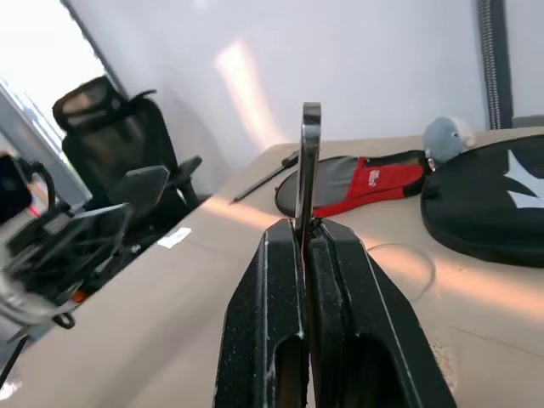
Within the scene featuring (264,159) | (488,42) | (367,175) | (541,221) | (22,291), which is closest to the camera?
(22,291)

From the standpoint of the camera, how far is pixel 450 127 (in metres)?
0.49

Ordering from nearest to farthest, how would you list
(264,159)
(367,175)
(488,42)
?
(367,175)
(488,42)
(264,159)

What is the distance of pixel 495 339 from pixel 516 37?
608 mm

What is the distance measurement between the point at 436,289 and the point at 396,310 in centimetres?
34.2

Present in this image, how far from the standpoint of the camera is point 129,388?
418 mm

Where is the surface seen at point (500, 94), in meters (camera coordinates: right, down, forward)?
(0.471, -0.221, 0.669)

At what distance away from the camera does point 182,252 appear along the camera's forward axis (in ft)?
2.25

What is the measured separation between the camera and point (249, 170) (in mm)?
888

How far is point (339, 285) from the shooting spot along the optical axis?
65 mm

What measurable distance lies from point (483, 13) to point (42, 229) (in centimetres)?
80.7

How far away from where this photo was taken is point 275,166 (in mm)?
836

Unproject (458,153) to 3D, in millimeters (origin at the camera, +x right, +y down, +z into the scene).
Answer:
(282, -74, 491)

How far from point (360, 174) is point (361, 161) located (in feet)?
0.16

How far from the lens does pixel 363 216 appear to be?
20.25 inches

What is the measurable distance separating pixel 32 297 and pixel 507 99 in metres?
0.83

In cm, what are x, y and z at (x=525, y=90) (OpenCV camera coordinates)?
(50.8, -22.3, 65.0)

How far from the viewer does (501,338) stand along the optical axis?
0.29 m

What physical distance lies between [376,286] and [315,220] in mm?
29

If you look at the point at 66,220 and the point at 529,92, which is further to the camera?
the point at 529,92

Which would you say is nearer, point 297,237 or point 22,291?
point 297,237

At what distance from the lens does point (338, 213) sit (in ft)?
1.79

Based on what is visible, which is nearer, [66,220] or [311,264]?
[311,264]
